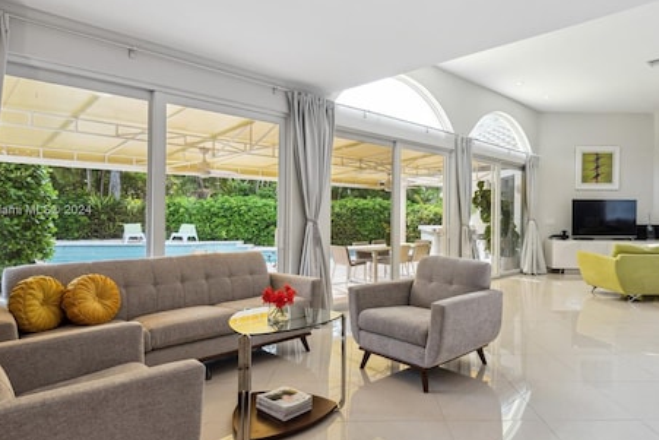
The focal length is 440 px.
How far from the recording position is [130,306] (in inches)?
140

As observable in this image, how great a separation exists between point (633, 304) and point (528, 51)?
12.6ft

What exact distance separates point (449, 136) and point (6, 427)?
638 cm

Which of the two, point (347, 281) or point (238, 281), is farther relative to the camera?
point (347, 281)

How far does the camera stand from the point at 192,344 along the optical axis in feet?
11.1

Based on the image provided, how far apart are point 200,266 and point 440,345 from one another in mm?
2223

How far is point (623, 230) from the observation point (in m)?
8.55

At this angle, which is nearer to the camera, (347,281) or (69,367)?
(69,367)

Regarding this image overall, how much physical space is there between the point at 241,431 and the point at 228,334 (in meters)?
1.17

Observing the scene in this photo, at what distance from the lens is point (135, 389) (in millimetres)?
1800

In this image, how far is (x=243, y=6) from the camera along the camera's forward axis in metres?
3.20

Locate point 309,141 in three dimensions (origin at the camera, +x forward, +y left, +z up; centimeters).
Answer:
(501, 22, 90)

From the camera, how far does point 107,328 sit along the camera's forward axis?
2568mm

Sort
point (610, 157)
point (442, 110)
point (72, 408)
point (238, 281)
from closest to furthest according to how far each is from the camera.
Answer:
point (72, 408) < point (238, 281) < point (442, 110) < point (610, 157)

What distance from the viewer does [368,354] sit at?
3.55m

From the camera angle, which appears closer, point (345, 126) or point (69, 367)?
point (69, 367)

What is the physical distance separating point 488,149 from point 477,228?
1463mm

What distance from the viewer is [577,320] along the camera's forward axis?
4.93 meters

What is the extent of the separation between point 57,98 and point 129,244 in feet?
4.32

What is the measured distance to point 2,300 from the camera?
11.3ft

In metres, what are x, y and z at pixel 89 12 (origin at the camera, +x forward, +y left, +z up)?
(3.43, 1.78, 1.56)

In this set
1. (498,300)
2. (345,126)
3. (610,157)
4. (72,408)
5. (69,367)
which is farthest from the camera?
(610,157)

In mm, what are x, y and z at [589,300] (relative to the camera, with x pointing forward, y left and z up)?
(6069, -3828, -1181)
